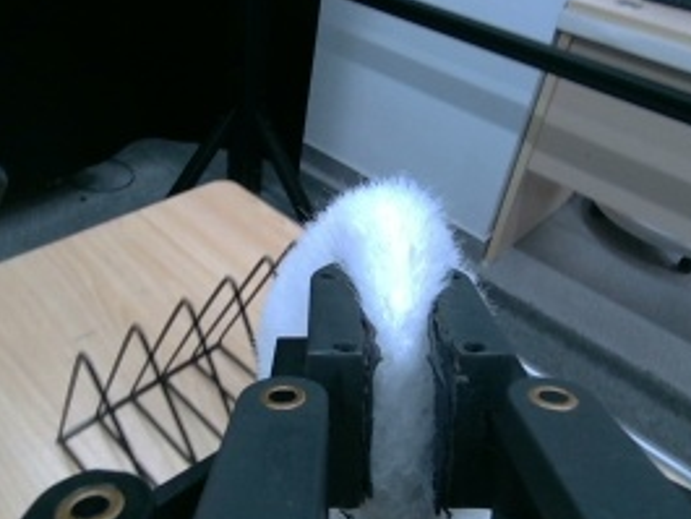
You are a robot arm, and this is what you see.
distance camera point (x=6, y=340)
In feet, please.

1.7 feet

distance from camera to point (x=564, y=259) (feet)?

5.7 feet

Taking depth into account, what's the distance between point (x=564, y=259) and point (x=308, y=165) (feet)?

3.0 feet

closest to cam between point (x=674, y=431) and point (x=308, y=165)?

point (x=674, y=431)

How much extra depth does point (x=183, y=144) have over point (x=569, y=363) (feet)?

2.3 feet

